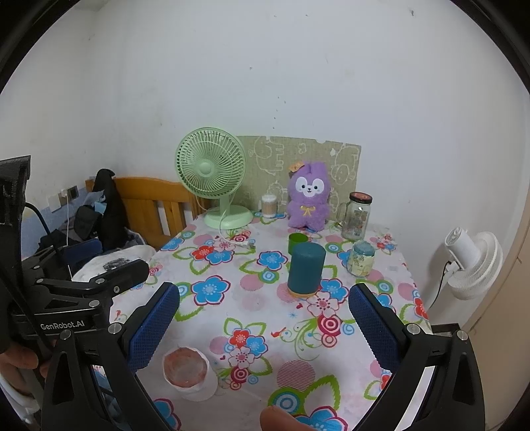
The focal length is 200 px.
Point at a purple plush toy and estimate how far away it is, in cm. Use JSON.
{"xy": [308, 187], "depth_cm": 62.4}
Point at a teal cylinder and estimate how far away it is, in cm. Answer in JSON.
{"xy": [308, 256], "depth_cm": 35.7}
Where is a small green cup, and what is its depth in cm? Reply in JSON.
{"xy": [295, 237], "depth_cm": 53.4}
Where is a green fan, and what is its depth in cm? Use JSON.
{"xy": [210, 160], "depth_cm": 52.0}
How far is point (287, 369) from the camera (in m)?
0.259
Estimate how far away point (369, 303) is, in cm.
8.9
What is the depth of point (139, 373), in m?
0.221
